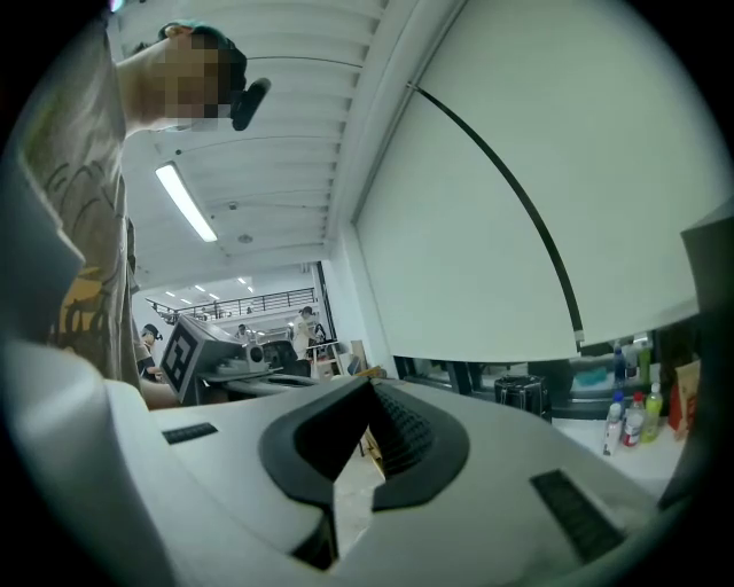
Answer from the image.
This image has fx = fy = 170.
Input: I'm trying to tell which is farther from the camera, the surface at (366,266) or the surface at (393,354).
Output: the surface at (366,266)
Input: The surface at (267,202) is how far from the camera? (in feet) Roughly is fine.
Output: about 6 feet
Input: How far is the surface at (336,321) to the surface at (463,173)? (in feet) Roughly is fine.
Output: about 11 feet
Input: the surface at (463,173) or the surface at (520,244) nearer to camera
Output: the surface at (520,244)
Input: Which is more close to camera, the surface at (314,255) or the surface at (336,321)?
Output: the surface at (314,255)
Input: What is the distance between the surface at (267,202) and the surface at (393,354), measured point to point? (in feet) Roughly is fine.
Output: about 8 feet
